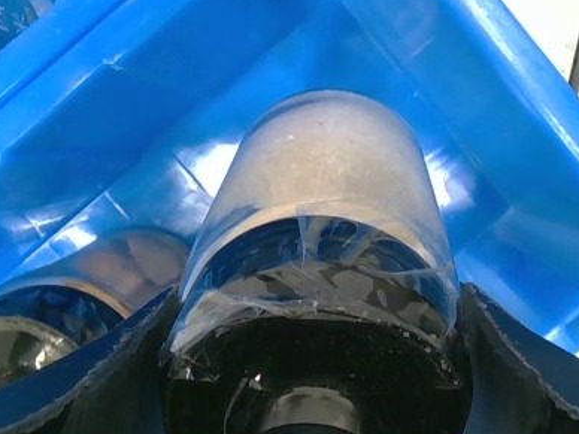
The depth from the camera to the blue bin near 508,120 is 0.17 m.
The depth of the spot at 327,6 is 0.25 m.
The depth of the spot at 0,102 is 0.16 m.
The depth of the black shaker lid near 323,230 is 0.11 m.
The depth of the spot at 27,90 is 0.16 m.
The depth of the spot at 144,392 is 0.08 m.
